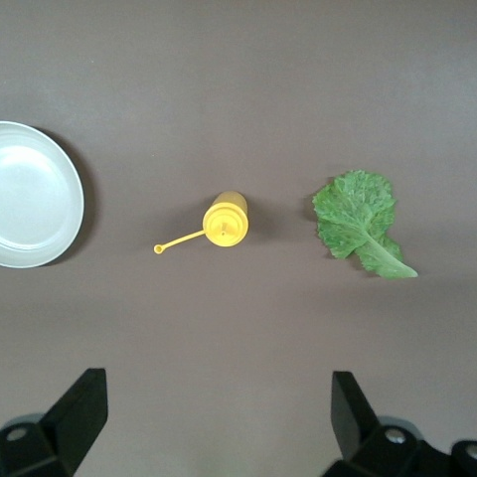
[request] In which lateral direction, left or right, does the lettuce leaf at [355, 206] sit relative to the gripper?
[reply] right
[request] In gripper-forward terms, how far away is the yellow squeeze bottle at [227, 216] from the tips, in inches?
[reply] 9.3 inches
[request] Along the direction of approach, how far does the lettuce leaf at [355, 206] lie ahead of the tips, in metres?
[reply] 0.367 metres
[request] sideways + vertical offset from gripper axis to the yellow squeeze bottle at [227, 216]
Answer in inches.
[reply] left by 0.3 inches; up by 2.3 inches
